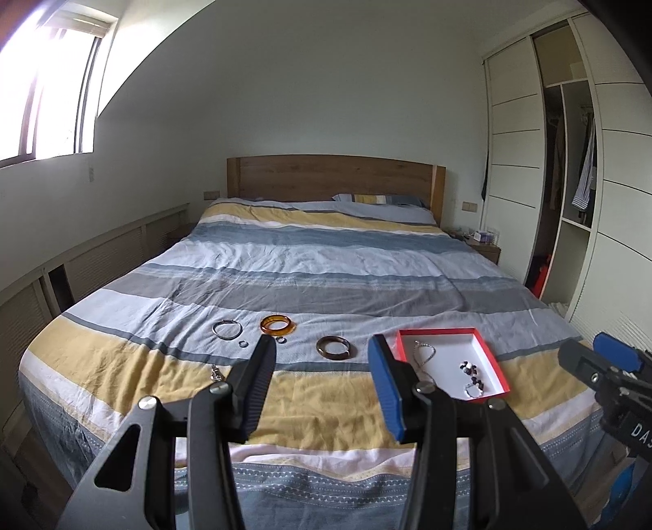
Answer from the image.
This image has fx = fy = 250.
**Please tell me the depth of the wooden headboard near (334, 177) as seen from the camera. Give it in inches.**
75.4 inches, roughly.

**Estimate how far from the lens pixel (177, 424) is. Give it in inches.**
It's roughly 2.5 inches from the lens.

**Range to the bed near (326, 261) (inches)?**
Around 39.0 inches.

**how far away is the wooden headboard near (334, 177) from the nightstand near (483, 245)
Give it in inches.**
It's about 53.5 inches.

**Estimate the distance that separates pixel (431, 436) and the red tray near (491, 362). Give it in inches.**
That's roughly 20.2 inches.

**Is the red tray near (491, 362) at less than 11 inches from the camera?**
No.

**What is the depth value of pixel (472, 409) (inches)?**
Pixel (472, 409) sits about 2.8 inches away.

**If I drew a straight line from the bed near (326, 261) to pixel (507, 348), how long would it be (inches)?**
About 28.3 inches.

